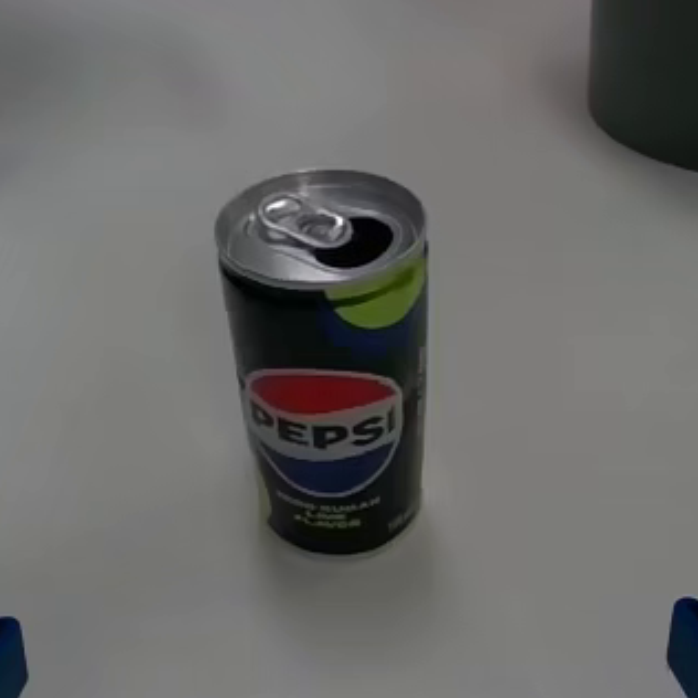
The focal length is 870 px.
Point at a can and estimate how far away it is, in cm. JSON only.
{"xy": [323, 361], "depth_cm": 20.7}
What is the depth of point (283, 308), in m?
0.198
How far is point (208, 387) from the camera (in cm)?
31.5
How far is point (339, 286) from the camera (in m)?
0.195
